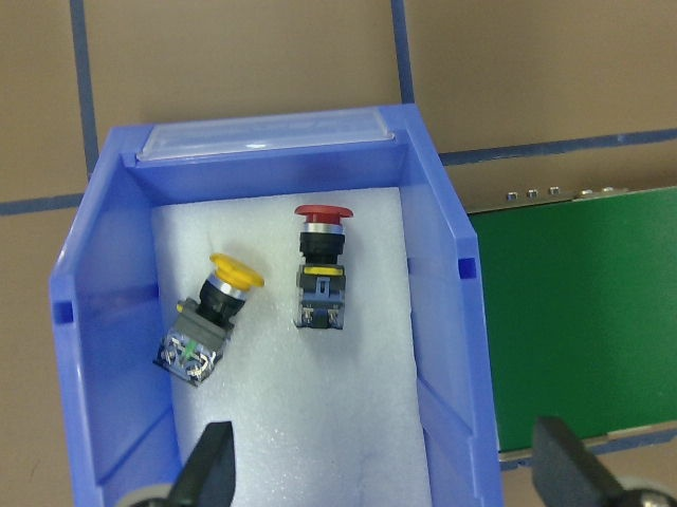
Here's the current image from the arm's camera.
**Gripper needs to go left or right to reach the green conveyor belt located at 579,274?**
right

**how much do we translate the arm in the plane at right angles to the fingers to target the yellow-capped button located at 236,274
[cm] No need to be exact. Just the number. Positive means right and down.**
[-8, -3]

**how far in front of the tool tip is the green conveyor belt located at 579,274, along the approach
[cm] No need to be exact. Just the number.**
15

**How far across, left or right, is the blue bin located at 123,449 from the jaws? [cm] No need to be exact. Just the number. Positive means right.**
-13

